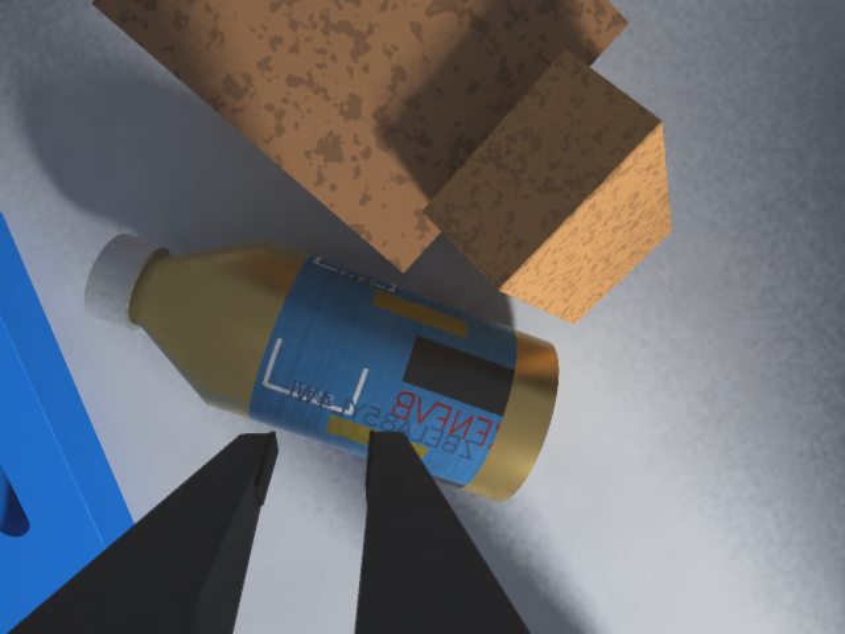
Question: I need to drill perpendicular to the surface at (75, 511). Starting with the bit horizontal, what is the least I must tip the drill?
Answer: 90 deg

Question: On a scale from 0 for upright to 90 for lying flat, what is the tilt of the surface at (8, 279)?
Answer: 0 deg

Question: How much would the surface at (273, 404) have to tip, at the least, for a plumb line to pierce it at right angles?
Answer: 20 deg

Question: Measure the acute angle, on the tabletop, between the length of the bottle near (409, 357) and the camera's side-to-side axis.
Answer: 21 deg

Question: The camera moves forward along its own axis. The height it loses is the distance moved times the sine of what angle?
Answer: 72 deg

